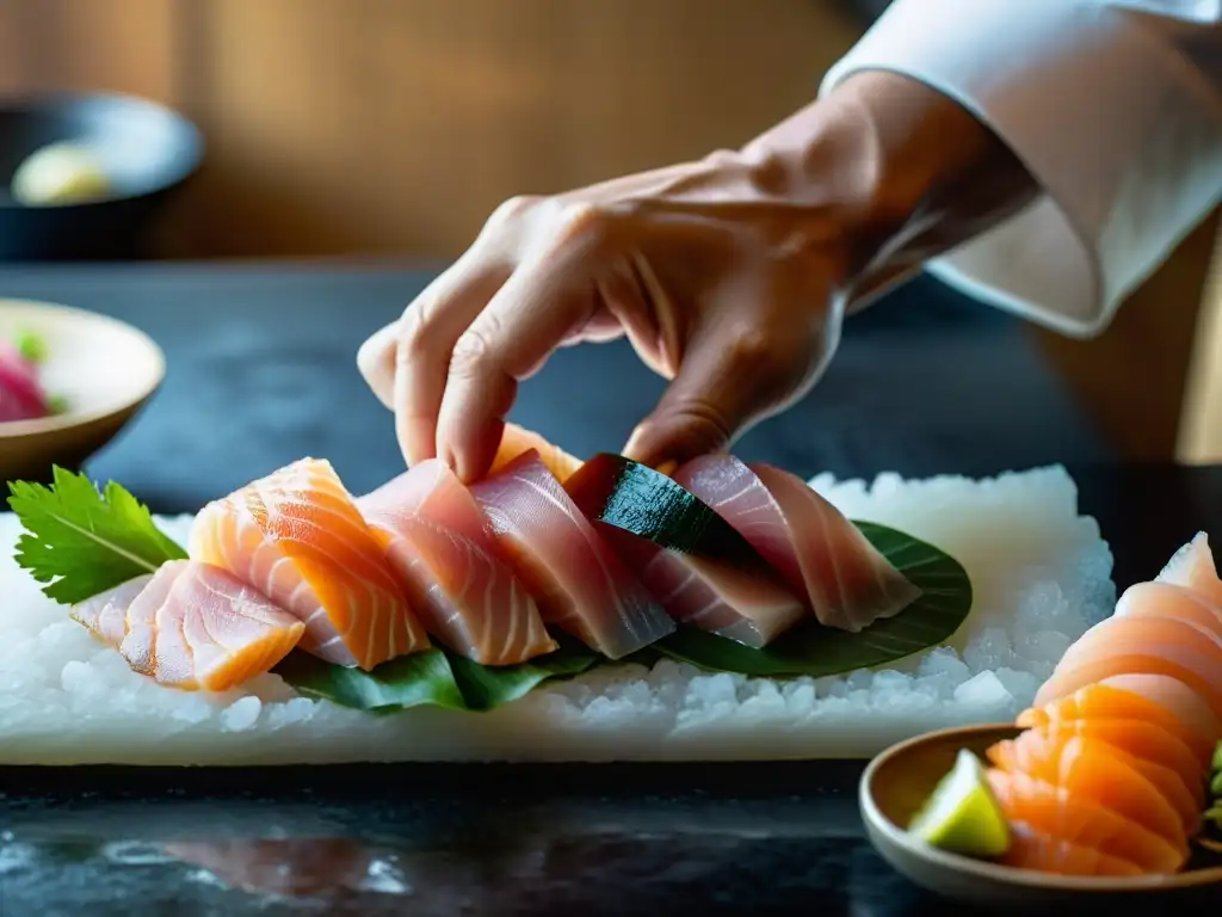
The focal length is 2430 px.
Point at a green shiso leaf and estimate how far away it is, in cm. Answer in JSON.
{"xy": [845, 645], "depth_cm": 78.2}
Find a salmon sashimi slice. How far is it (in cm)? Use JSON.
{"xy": [803, 540], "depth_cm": 78.8}
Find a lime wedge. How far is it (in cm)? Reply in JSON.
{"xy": [963, 813], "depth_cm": 64.9}
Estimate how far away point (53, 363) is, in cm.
99.1
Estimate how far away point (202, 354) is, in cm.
109.4
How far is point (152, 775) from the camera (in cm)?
74.3
